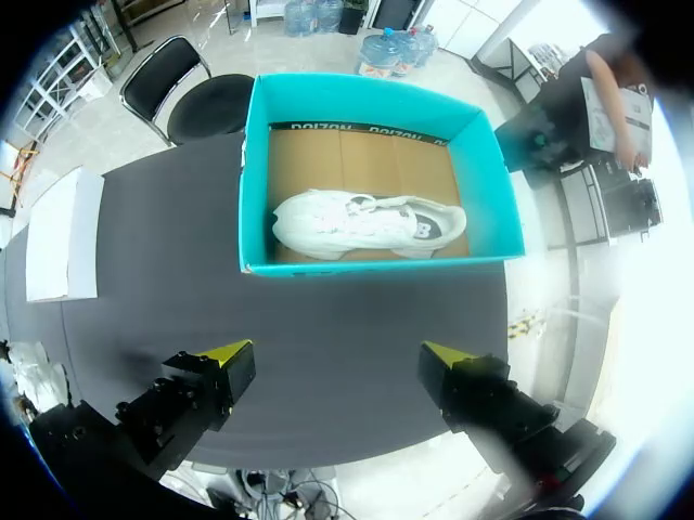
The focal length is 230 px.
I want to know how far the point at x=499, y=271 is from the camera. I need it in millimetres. 446
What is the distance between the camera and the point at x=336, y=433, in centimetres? 35.9
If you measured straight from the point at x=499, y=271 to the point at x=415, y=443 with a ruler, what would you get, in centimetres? 44.9
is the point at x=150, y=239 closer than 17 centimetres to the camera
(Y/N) N
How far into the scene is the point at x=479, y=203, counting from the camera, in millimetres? 374
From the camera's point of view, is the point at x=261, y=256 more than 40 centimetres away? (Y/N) N
